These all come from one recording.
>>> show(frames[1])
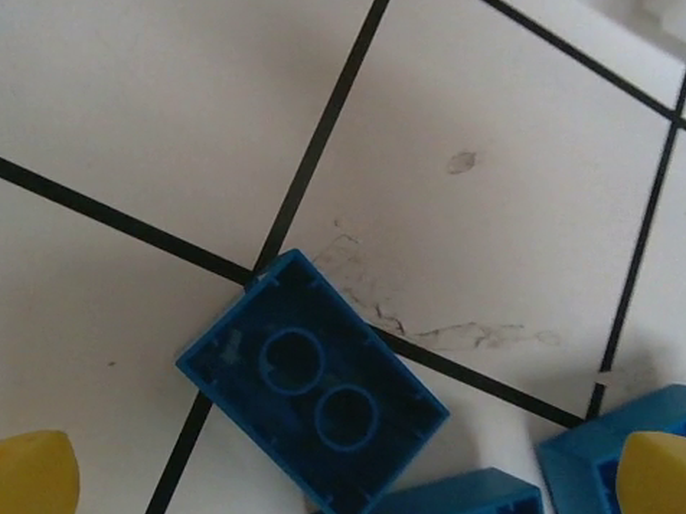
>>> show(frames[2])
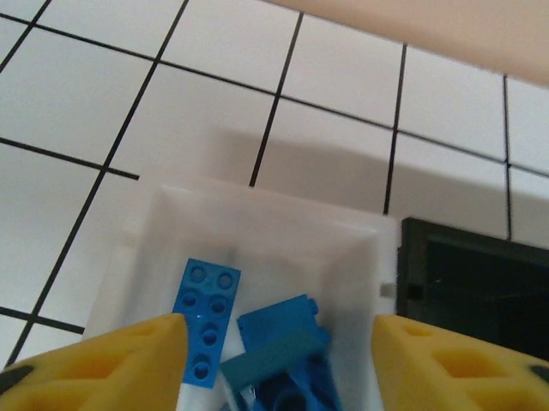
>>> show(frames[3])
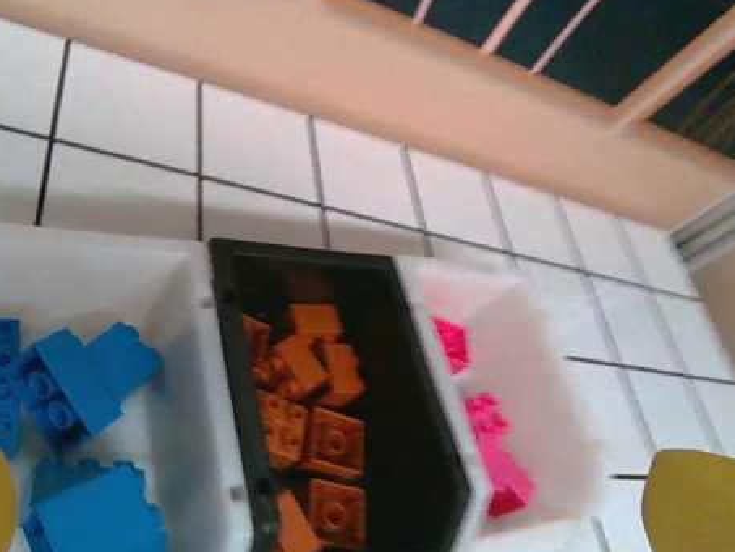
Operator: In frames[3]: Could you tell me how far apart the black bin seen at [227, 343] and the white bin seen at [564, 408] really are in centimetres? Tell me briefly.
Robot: Best guess: 23.3 cm.
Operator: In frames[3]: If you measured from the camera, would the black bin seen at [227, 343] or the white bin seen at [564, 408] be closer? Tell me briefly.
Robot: The black bin, by the look of it.
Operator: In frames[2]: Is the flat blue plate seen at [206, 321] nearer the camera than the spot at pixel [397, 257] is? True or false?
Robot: False
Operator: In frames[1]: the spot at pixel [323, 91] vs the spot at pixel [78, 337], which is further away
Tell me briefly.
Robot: Probably the spot at pixel [323, 91].
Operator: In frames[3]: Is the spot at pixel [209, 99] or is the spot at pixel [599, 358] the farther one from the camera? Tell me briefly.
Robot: The spot at pixel [599, 358], I'd say.
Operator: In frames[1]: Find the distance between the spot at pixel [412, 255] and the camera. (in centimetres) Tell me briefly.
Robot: 14.6 cm, roughly.
